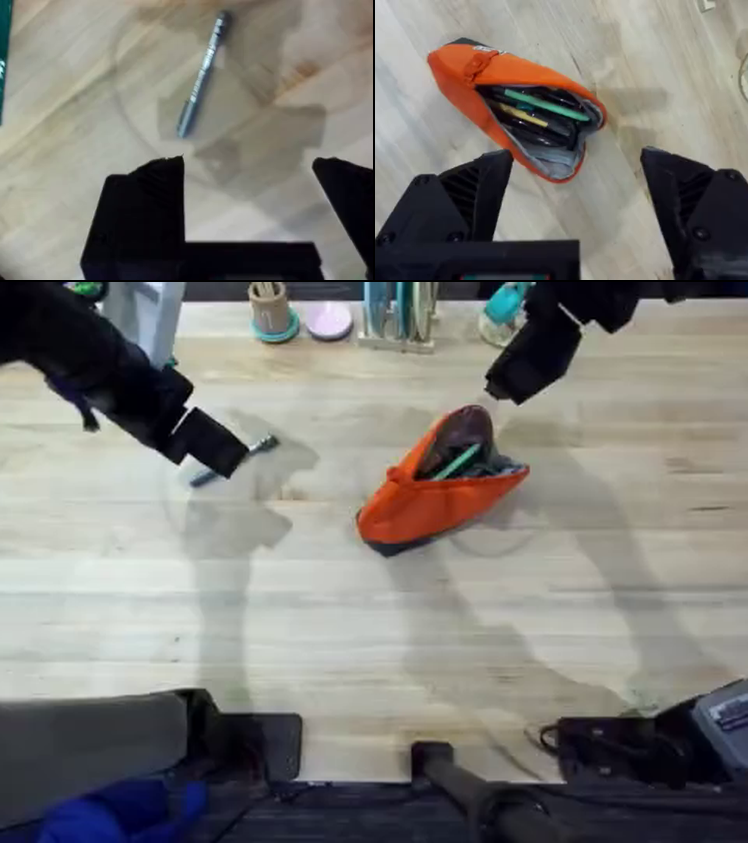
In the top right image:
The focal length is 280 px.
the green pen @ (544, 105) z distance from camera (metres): 0.366
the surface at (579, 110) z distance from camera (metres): 0.373
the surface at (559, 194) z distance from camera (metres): 0.432
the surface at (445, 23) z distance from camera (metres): 0.385
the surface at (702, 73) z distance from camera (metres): 0.400
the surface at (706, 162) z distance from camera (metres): 0.425
